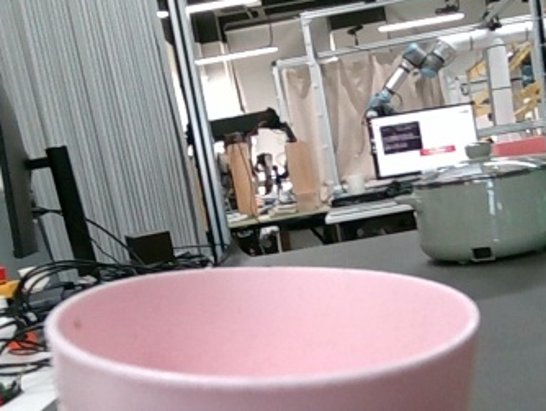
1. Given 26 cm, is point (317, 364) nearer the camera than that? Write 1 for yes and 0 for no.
1
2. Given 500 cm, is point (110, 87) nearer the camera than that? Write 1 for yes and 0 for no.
1
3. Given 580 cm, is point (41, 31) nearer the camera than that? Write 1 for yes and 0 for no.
1
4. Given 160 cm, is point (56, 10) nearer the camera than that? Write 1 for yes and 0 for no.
0
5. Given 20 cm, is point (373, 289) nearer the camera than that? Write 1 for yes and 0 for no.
1
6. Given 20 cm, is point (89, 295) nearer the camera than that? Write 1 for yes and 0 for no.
1
